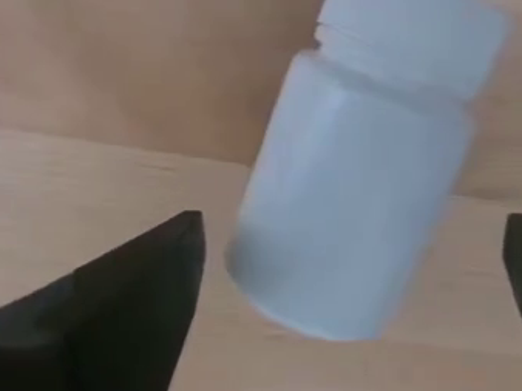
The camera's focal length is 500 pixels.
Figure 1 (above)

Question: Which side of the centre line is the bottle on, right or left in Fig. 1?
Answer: right

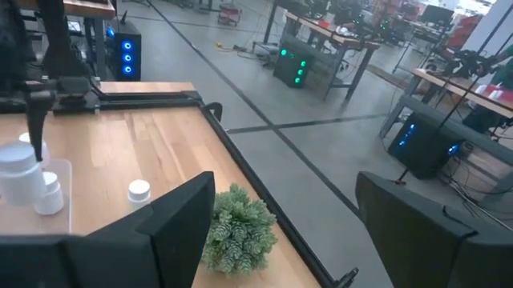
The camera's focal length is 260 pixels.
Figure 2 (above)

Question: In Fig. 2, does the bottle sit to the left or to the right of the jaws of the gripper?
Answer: left

